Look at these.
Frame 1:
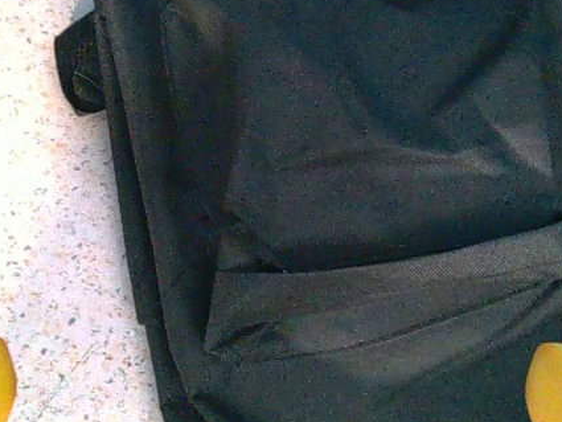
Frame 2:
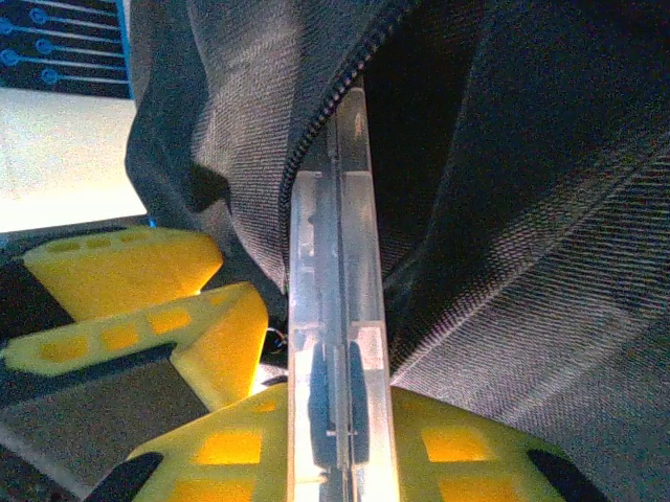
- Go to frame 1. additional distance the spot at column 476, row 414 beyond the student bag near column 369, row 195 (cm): 5
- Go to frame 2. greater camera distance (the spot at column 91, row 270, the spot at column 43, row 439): spot at column 91, row 270
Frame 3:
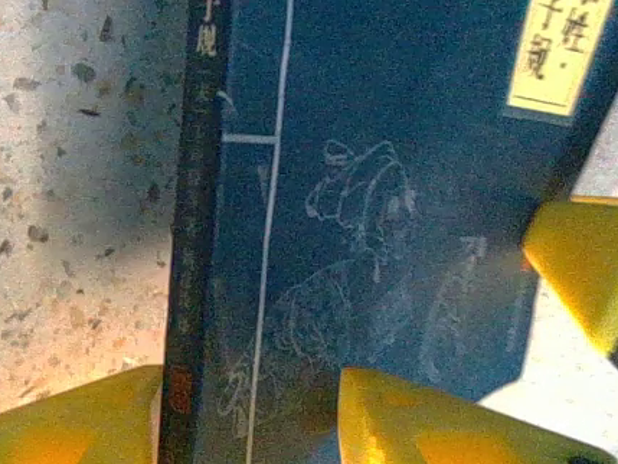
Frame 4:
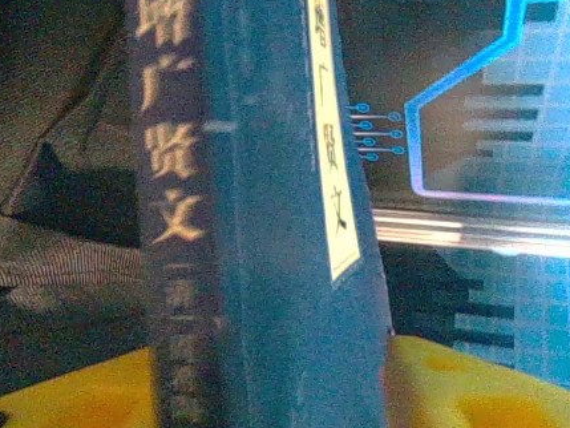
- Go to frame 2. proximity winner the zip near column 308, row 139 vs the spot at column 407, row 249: zip near column 308, row 139
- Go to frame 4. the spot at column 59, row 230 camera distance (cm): 20
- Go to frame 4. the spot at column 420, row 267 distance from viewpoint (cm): 85
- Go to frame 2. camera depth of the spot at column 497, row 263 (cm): 10
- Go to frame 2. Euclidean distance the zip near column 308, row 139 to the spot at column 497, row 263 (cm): 5
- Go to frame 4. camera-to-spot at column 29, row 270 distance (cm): 20
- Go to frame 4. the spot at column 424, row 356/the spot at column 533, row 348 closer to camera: spot at column 424, row 356
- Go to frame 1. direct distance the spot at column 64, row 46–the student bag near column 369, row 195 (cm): 19
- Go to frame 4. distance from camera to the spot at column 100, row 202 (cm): 22
